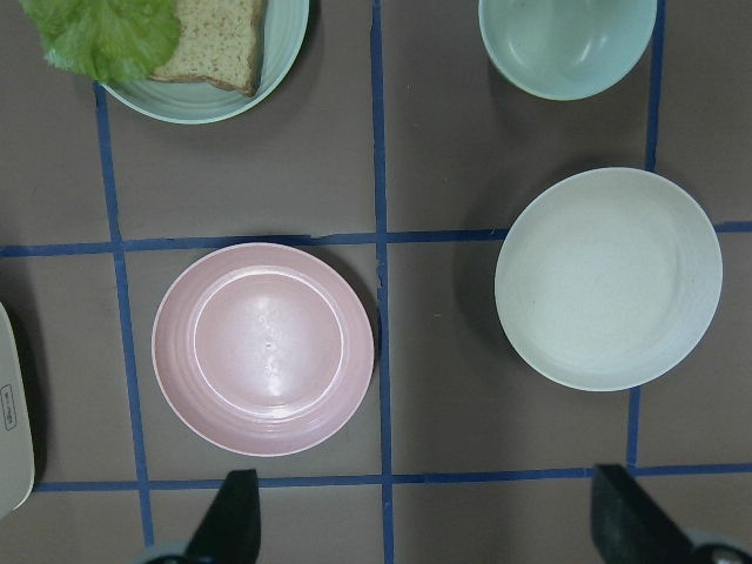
For the next grasp on the pink plate located at (262,337), shift left or shift right?
Left, that's it.

I need the approach-axis distance from the fingertips to the pink plate located at (262,337).
Around 13.8 inches to go.

